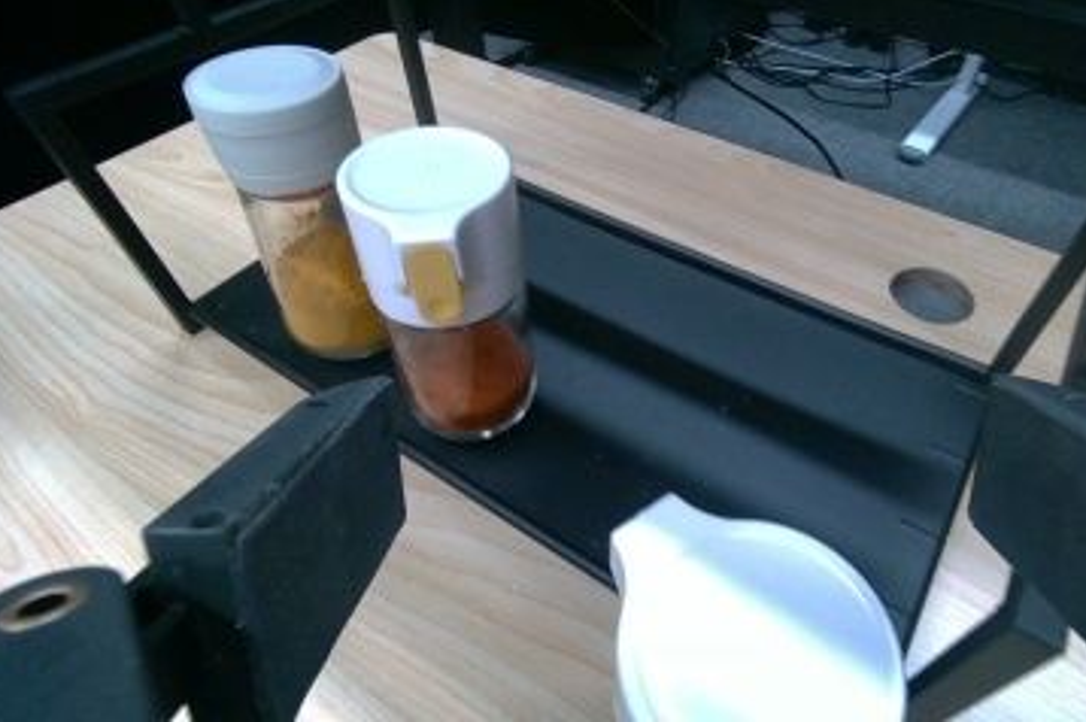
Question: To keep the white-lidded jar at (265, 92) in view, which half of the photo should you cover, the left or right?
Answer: right

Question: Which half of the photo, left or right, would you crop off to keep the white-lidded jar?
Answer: right

